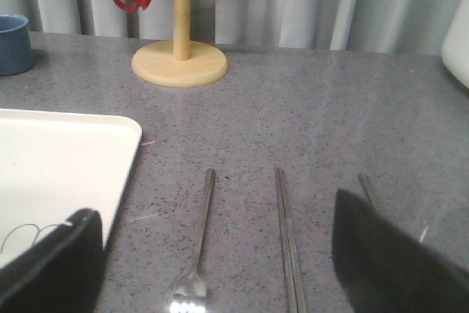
| forward reach from the jaw tips to the white plate at pixel (31,167) | 0.269 m |
| end effector to the fork at pixel (188,297) axial | 0.139 m |
| the white plate at pixel (31,167) horizontal offset from tool tip | left by 0.189 m |
| gripper-frame in-plane fingertip move to the fork at pixel (188,297) | left by 0.022 m, down by 0.156 m |
